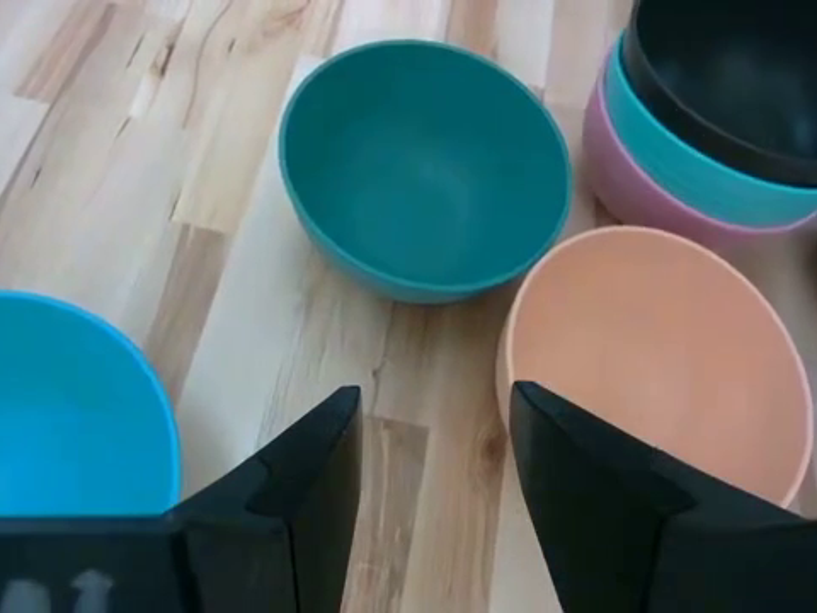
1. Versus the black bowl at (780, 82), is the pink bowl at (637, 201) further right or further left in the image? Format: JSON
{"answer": "left"}
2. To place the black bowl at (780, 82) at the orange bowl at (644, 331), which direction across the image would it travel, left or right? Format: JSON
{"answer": "left"}
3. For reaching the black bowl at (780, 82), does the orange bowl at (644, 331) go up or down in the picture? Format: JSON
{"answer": "up"}
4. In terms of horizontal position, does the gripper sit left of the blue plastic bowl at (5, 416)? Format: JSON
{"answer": false}
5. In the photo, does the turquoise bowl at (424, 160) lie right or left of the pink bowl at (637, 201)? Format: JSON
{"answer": "left"}
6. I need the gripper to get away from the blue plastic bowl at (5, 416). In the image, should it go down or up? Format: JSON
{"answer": "up"}
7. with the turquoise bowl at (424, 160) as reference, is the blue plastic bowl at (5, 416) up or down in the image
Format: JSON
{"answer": "down"}
